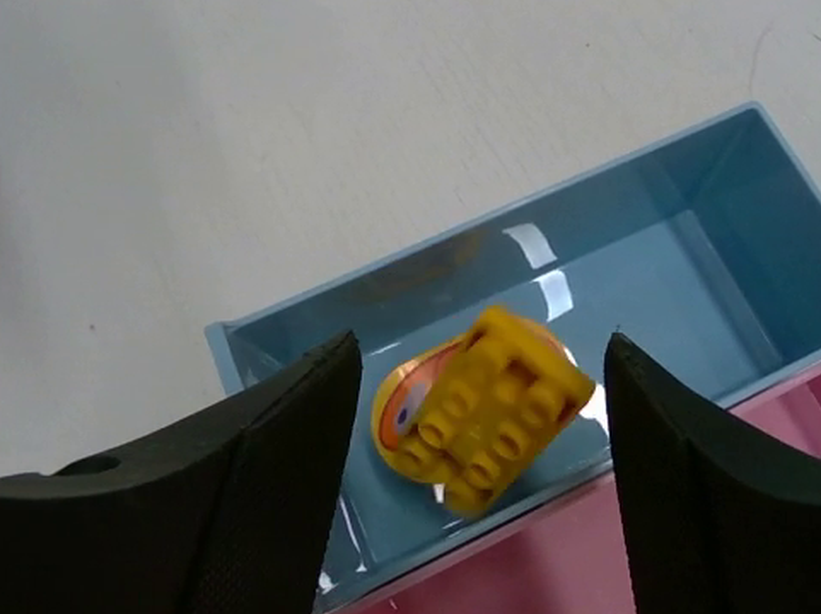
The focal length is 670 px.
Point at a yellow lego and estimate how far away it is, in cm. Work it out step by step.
Position in the image: (466, 413)
Opposite edges: (405, 476), (545, 329)
Size in pixels = √((545 − 405)² + (476 − 329)²) = 203 px
True size ≈ 5.8 cm
Depth = focal length × true size / size in pixels = 670 × 5.8 / 203 = 19.1 cm
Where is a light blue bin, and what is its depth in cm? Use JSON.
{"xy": [698, 246], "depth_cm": 25.5}
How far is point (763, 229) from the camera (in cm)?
21.8
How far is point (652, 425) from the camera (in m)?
0.101
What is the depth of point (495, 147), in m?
0.272
